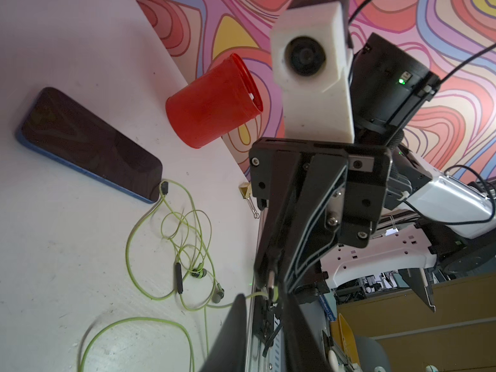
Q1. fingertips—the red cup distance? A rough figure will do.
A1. Close to 341 millimeters.

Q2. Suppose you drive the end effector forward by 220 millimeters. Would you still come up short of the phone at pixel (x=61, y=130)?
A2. no

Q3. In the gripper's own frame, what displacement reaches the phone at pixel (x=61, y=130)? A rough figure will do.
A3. It's 205 millimeters to the left, 37 millimeters up and 155 millimeters forward.

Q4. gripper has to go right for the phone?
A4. no

